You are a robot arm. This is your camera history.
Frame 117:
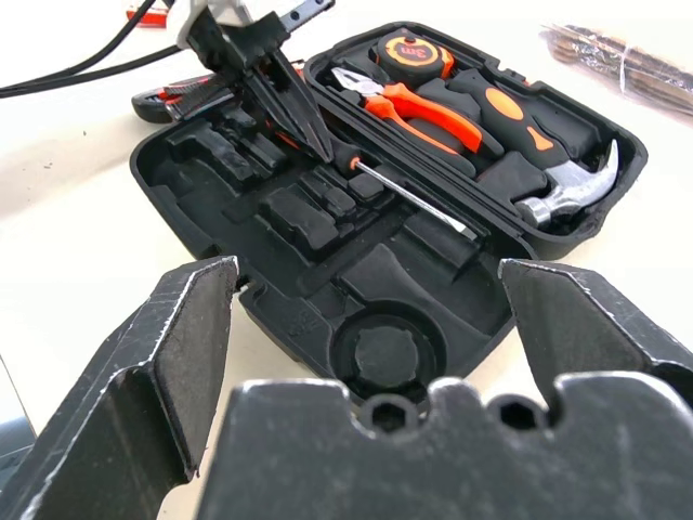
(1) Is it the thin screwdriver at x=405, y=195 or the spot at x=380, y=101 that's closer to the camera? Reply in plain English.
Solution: Going with the thin screwdriver at x=405, y=195.
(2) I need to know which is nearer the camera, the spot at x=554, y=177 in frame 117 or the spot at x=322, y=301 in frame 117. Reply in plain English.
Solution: Going with the spot at x=322, y=301 in frame 117.
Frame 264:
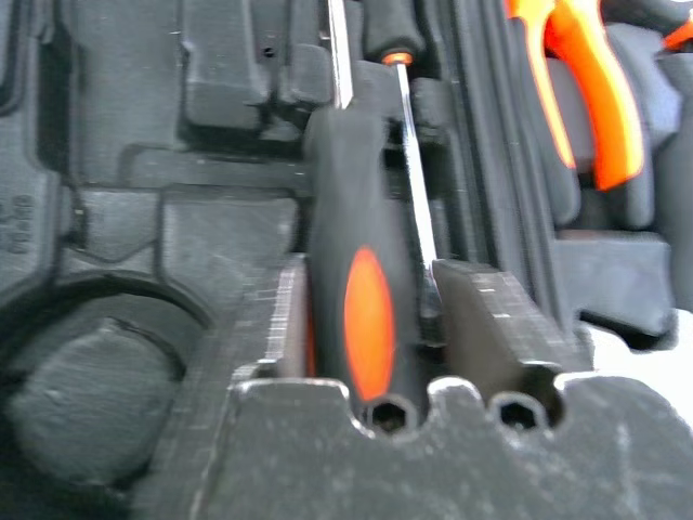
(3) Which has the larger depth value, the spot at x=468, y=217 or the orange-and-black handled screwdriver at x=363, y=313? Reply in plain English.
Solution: The spot at x=468, y=217 sits farther back.
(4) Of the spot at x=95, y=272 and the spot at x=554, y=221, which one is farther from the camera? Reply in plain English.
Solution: It's the spot at x=554, y=221.
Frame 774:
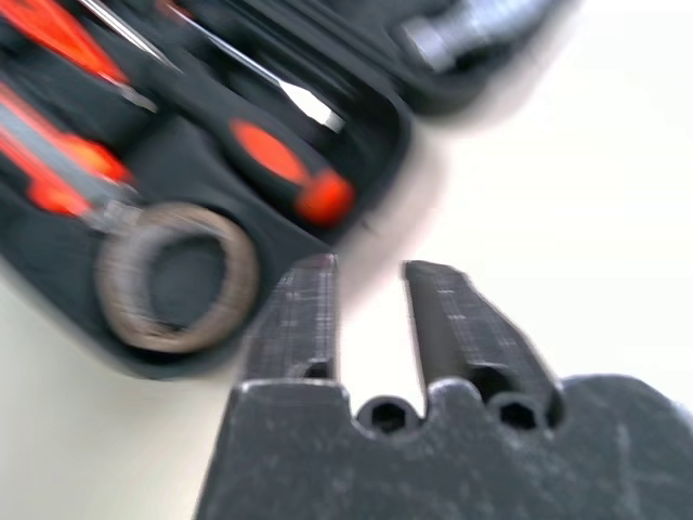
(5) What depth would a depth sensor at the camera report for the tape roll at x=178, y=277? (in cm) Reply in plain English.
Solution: It's roughly 16.6 cm from the lens.
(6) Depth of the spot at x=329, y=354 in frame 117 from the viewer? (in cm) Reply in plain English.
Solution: Somewhere near 21.0 cm.
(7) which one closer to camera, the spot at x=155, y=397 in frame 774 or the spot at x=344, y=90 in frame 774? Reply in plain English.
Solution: It looks like the spot at x=155, y=397 in frame 774 is nearer.
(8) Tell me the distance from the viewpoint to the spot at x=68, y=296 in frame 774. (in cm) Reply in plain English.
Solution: It's roughly 15.8 cm from the lens.
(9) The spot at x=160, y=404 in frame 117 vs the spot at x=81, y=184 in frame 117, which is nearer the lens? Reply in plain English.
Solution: The spot at x=160, y=404 in frame 117, I think.
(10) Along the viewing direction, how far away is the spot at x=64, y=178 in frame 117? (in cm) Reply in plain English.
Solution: Roughly 29.9 cm.
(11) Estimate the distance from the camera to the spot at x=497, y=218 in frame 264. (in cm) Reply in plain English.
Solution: 13.2 cm or so.
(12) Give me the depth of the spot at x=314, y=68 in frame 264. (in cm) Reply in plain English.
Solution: Approximately 12.9 cm.
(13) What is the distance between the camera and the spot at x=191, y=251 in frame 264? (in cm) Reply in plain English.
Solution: Around 10.4 cm.
